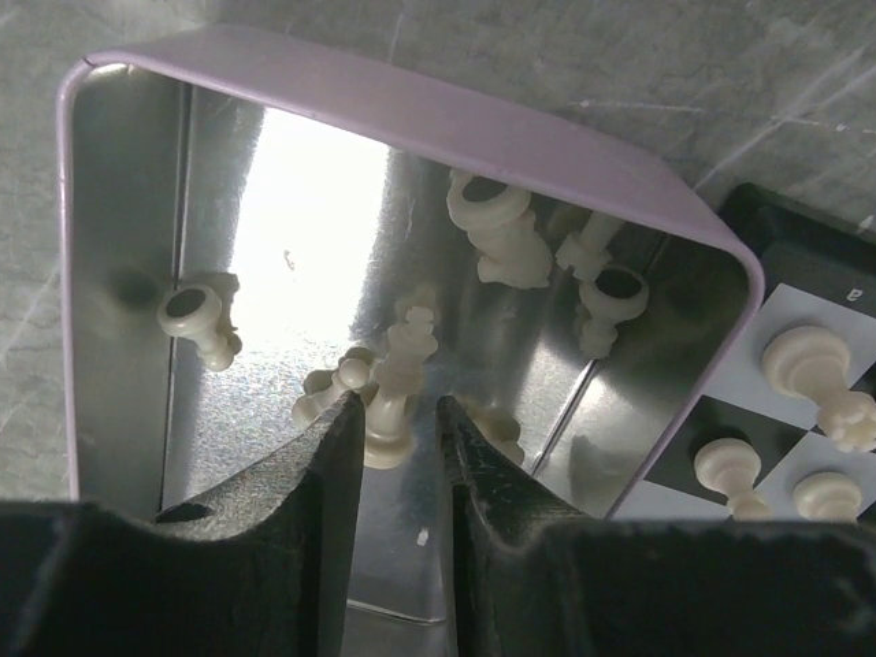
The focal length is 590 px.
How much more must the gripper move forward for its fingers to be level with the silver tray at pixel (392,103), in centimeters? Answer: That'd be 1.3 centimeters.
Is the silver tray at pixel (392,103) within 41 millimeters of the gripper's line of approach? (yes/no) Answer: no
